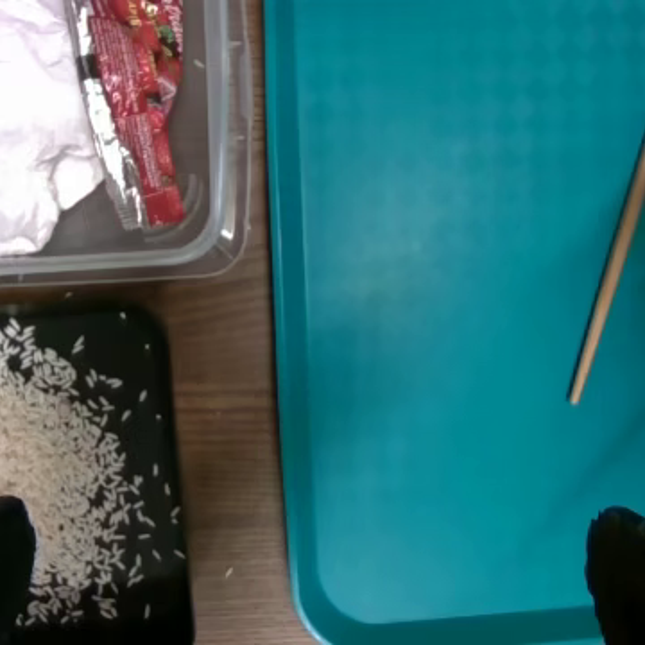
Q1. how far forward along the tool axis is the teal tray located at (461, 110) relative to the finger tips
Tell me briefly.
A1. 252 mm from the fingertips.

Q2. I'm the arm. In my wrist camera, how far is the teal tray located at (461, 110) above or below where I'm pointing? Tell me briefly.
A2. 39 mm up.

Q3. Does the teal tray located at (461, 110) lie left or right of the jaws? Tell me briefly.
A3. Right, no doubt.

